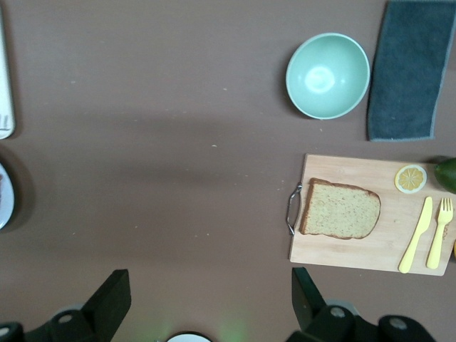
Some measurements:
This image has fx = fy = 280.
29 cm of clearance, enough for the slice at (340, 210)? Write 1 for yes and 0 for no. 1
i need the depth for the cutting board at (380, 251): I'd say 57 cm.
